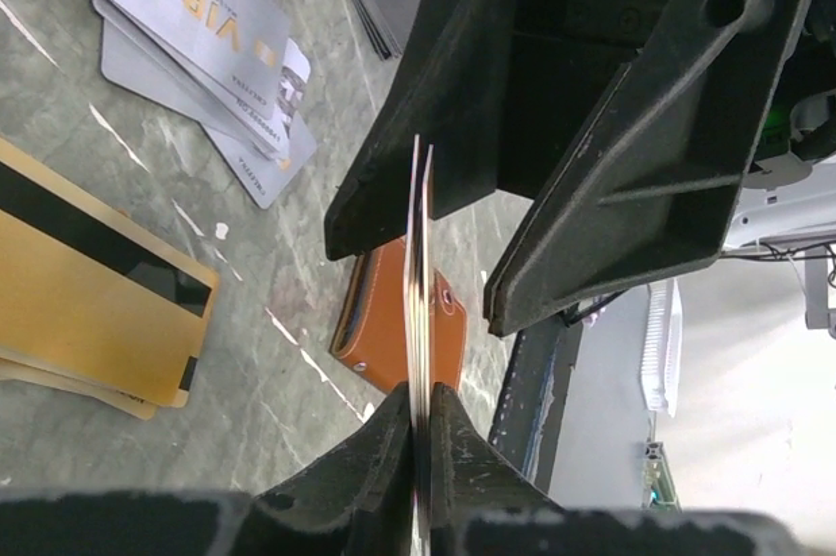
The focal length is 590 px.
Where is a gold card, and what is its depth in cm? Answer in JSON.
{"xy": [31, 275], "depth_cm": 16.7}
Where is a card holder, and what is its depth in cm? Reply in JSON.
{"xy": [369, 350], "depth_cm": 29.4}
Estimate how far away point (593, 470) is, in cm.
66.6
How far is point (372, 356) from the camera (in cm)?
29.6
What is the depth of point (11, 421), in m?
0.165
